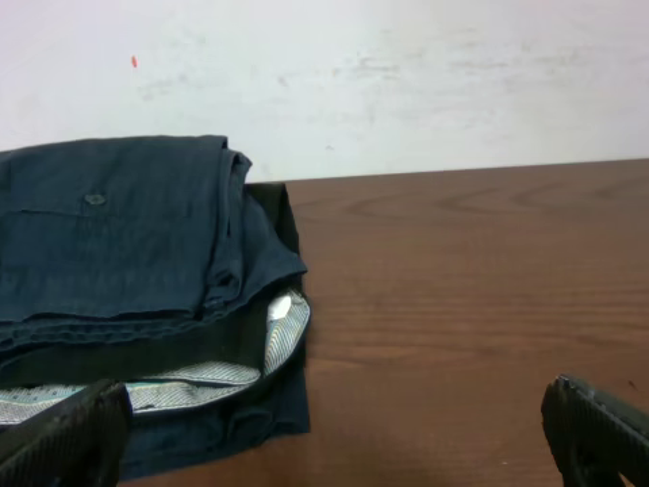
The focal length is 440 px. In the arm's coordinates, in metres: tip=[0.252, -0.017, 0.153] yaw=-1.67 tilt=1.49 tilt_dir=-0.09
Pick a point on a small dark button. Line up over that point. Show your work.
Small dark button: at (96, 200)
Spot straight below the gripper: below the picture
Offset right in the picture ≈ -0.179 m
Offset up in the picture ≈ 0.224 m
Picture right, in the arm's axes = (cos(yaw), sin(yaw)) = (cos(-1.67), sin(-1.67)) = (-0.099, -0.995)
Picture up, in the arm's axes = (-sin(yaw), cos(yaw)) = (0.995, -0.099)
Move = offset right × picture right + offset up × picture up = -0.179 × (-0.099, -0.995) + 0.224 × (0.995, -0.099) = (0.241, 0.156) m
New position = tip + move = (0.252, -0.017) + (0.241, 0.156) = (0.493, 0.139) m
Length of the move = √(0.241² + 0.156²) = 0.287 m
Lined up to begin with (within 0.02 m)? 0.287 ≥ 0.02, so no
